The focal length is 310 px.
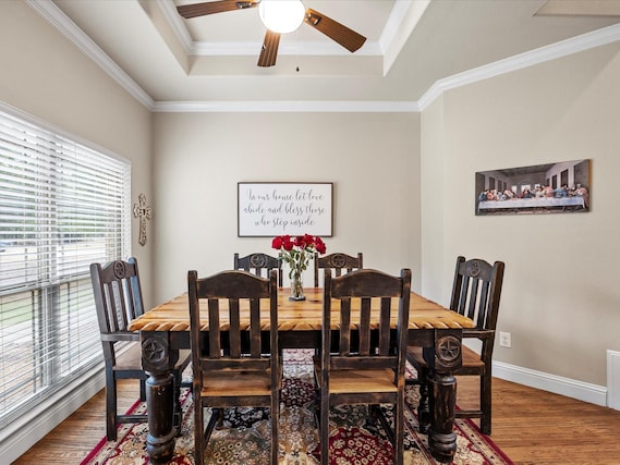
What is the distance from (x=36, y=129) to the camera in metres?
1.88

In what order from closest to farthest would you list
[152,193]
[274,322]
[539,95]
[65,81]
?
[274,322] < [65,81] < [539,95] < [152,193]

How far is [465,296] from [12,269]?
9.35 ft

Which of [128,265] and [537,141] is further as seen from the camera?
[537,141]

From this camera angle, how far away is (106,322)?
1.80m

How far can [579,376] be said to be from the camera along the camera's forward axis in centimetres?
252

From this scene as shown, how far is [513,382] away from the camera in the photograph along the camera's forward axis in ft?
9.07

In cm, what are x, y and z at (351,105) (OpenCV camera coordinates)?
(46, -144, 358)

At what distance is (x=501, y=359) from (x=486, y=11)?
2.75 m

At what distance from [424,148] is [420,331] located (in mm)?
2494

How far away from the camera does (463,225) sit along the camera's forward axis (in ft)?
10.1

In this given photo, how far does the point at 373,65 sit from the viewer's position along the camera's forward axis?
9.89 feet

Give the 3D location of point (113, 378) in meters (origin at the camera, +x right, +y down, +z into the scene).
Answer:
(-1.15, 0.86, 1.79)

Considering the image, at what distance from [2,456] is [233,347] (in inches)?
55.9

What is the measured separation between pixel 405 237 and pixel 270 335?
100.0 inches

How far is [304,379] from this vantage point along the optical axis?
2.66 meters

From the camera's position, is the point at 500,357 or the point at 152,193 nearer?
the point at 500,357

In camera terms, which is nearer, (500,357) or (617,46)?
(617,46)

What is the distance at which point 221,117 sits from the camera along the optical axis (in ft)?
11.6

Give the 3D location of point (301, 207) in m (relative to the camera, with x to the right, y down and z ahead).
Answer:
(-0.11, -0.29, 3.57)

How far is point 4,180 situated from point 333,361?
2050 mm

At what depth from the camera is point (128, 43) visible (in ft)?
7.75

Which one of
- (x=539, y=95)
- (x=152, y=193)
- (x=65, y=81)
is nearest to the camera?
(x=65, y=81)
